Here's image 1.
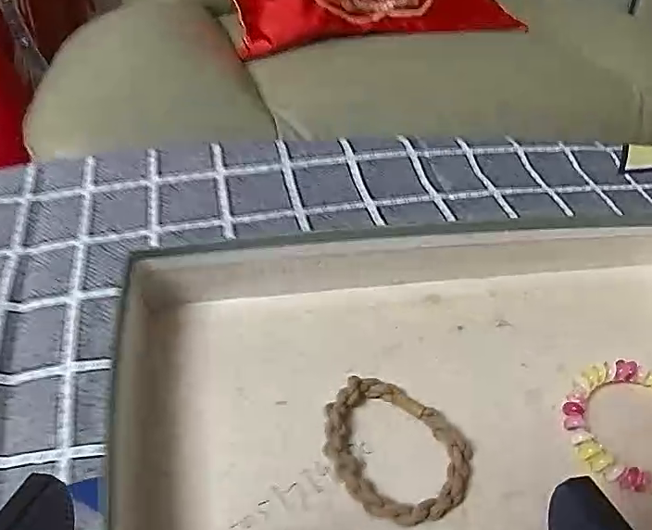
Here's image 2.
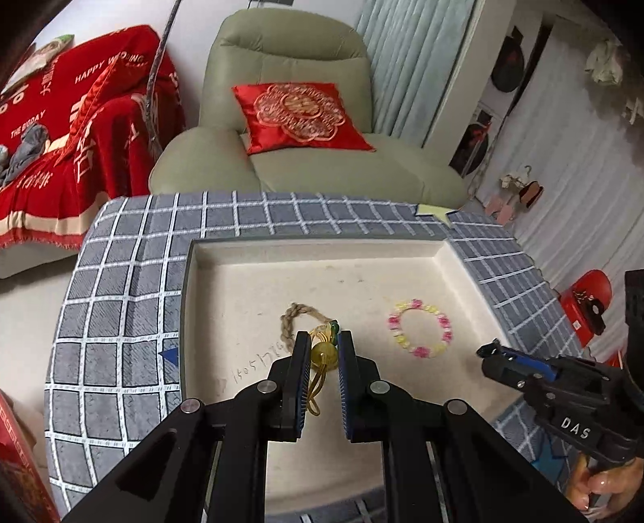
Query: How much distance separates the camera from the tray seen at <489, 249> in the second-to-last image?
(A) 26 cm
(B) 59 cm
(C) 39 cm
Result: (A)
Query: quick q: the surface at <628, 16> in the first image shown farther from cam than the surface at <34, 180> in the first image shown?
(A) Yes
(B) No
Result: (A)
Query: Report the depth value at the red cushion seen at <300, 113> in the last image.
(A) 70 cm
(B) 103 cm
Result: (A)
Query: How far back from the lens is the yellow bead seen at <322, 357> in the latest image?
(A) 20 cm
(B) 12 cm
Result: (B)
